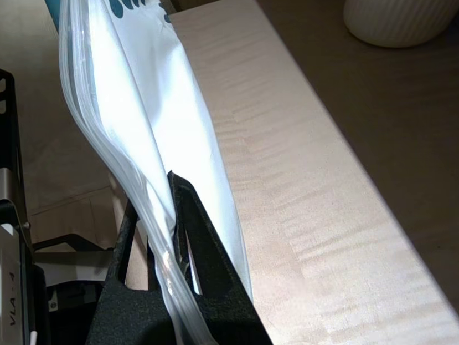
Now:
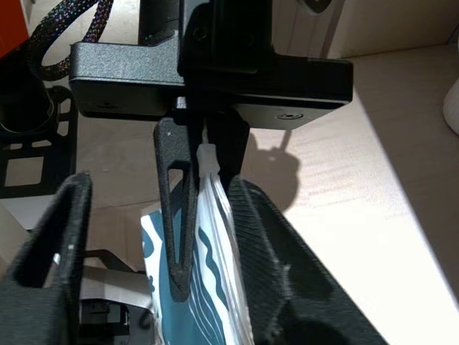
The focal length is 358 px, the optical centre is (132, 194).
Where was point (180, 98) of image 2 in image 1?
out of view
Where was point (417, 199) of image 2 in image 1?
[329, 99]
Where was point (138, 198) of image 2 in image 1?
[102, 184]
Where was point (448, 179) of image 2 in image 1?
[354, 78]
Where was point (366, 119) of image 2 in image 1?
[275, 34]
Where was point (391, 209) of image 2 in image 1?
[307, 112]
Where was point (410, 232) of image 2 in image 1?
[326, 128]
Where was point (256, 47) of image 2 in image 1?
moved
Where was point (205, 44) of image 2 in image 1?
out of view
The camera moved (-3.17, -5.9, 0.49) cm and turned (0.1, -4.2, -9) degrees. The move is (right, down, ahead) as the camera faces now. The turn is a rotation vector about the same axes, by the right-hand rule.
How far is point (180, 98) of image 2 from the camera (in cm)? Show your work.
Match in image 1: out of view, so can't triangulate
Estimated depth ~ 13.7 cm
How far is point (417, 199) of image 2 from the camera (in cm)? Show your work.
Match in image 1: (329, 99)
Lens distortion: small
Corrected for the turn = (329, 99) rotated by (-0.1, 4.2, 9) degrees = (378, 131)
Parallax in y = 131 - 199 = -68 px
Pixels from centre = 131 - 194 = -63 px
Depth = (focal length * move down - pixels from centre * move ahead) / parallax = (358 * (-5.9) - (-63) * 0.49) / (-68) = (-2112.2 - (-30.87)) / (-68) = -2081.33 / (-68) = 30.6 cm
